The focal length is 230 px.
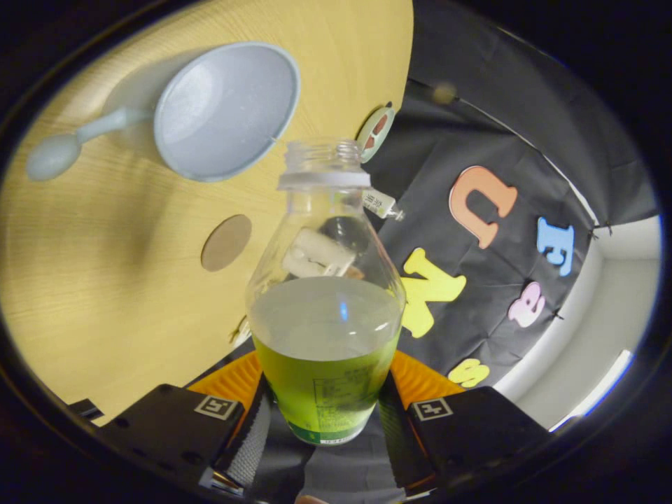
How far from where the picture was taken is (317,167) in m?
0.080

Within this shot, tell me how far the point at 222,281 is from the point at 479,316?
0.964m

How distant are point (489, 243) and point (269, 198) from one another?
814mm

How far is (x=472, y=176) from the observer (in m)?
0.711

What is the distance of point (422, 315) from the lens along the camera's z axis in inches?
32.17

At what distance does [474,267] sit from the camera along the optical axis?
76.6cm

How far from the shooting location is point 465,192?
727 millimetres

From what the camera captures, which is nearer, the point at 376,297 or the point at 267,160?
the point at 376,297

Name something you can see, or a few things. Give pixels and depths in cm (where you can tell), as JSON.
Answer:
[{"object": "round brown coaster", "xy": [226, 242], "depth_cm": 40.1}, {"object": "black booth wall", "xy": [505, 139]}, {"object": "pale blue-grey cup", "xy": [226, 112]}, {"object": "wooden table", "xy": [106, 280]}]

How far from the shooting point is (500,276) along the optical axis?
2.462 ft

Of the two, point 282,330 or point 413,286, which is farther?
point 413,286

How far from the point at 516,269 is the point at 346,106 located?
0.943 m

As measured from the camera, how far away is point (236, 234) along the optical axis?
1.370 ft

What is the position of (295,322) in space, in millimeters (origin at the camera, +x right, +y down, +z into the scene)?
(-14, 28, 73)

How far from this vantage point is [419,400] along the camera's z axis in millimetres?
72

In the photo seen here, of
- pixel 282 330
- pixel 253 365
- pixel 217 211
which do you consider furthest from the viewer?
pixel 217 211

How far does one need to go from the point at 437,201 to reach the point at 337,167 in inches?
30.85

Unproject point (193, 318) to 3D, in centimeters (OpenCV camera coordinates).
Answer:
(-33.5, 17.9, 43.0)
